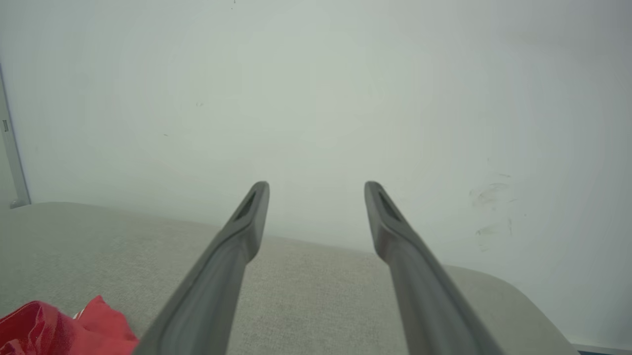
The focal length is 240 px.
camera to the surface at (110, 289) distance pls approximately 311 millimeters
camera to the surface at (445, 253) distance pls approximately 609 millimeters
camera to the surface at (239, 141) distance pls approximately 630 millimeters
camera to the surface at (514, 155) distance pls approximately 527 millimeters
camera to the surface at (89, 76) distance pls approximately 657 millimeters
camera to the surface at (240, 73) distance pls approximately 587 millimeters
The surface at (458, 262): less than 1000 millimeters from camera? yes
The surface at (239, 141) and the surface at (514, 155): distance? approximately 652 millimeters
